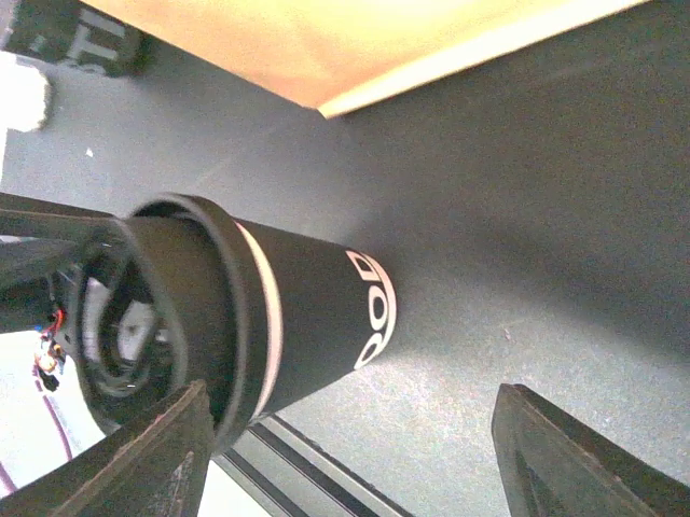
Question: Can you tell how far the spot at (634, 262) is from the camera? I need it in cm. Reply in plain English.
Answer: Relative to the camera, the spot at (634, 262) sits at a depth of 15.3 cm.

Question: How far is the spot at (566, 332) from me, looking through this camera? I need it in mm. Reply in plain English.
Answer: Measured from the camera, the spot at (566, 332) is 166 mm away.

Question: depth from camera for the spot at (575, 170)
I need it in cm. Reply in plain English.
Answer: Along the camera's viewing axis, the spot at (575, 170) is 16.5 cm out.

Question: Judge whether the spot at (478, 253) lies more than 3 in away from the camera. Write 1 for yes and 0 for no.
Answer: 1

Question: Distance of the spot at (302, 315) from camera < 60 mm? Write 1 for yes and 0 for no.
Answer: 0

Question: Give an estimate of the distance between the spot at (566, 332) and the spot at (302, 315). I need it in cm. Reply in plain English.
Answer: Measured in 3D, the distance from the spot at (566, 332) to the spot at (302, 315) is 10.7 cm.

